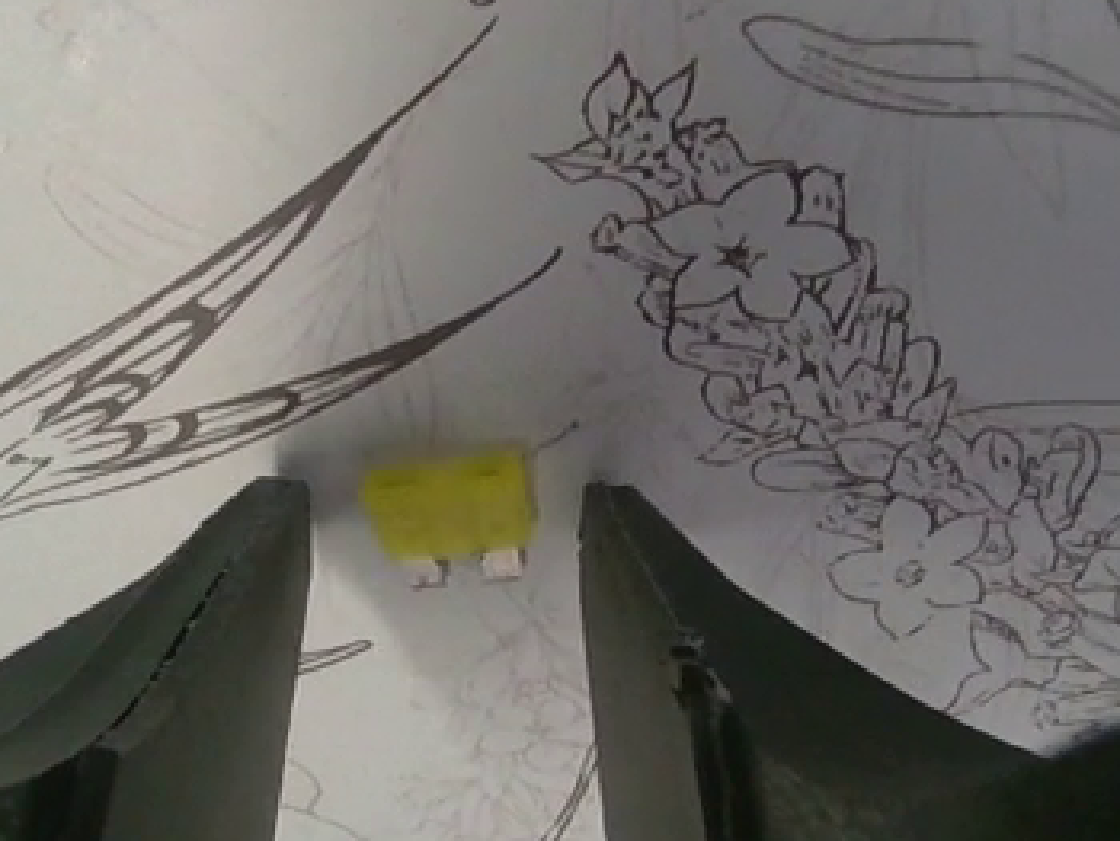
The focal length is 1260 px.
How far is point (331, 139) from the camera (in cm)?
12.7
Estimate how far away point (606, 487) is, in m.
0.144
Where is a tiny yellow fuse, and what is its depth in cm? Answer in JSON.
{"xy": [443, 510], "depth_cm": 15.0}
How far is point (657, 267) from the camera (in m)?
0.134
